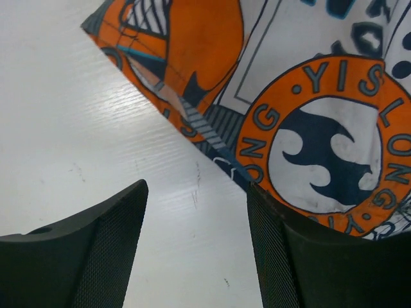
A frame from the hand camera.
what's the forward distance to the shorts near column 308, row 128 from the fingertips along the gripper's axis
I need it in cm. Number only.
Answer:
5.9
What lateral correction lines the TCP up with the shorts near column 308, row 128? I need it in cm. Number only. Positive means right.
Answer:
7.9
